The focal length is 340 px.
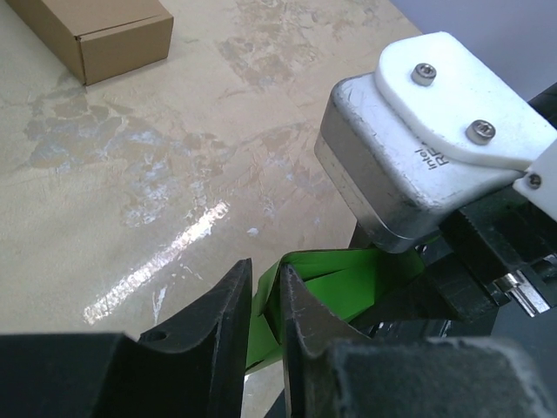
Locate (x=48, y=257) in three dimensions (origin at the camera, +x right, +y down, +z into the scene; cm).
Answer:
(-17.0, 3.3, 24.2)

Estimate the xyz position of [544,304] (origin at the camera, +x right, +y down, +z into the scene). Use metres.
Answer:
(0.083, 0.030, 0.107)

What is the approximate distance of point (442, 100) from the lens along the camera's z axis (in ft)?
0.252

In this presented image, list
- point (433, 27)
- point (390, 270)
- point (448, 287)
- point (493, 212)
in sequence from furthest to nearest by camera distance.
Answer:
point (433, 27)
point (390, 270)
point (448, 287)
point (493, 212)

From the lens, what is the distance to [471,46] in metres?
0.614

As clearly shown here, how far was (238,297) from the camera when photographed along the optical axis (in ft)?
0.326

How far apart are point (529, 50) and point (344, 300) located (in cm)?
64.3

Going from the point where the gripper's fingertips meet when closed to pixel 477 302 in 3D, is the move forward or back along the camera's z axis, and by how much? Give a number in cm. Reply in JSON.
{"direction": "back", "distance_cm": 3.8}

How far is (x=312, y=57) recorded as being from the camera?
45.1 cm

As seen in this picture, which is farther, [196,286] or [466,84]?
[196,286]

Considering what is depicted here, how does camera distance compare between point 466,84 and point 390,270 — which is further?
point 390,270

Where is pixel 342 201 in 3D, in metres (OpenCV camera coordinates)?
(0.064, -0.011, 0.370)

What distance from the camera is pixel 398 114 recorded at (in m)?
0.078

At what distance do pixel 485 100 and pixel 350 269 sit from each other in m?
0.114

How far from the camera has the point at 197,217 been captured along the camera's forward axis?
29.9 centimetres

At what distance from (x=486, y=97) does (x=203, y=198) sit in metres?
0.260

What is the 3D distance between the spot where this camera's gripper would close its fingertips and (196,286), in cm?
14.6

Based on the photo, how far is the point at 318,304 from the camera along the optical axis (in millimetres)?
94

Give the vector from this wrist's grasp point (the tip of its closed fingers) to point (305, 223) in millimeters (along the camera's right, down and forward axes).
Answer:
(30, -13, 193)

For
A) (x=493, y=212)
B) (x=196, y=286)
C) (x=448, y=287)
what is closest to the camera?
(x=493, y=212)

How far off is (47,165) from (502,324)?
0.478m

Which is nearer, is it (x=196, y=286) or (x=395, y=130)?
(x=395, y=130)

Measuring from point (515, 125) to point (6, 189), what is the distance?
1.021 feet

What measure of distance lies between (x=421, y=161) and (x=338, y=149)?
0.022 meters

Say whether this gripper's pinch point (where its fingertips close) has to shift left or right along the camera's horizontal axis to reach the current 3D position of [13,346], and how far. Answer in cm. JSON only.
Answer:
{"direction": "left", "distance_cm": 1.8}

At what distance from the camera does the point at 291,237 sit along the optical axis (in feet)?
1.075

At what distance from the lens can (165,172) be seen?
0.997ft
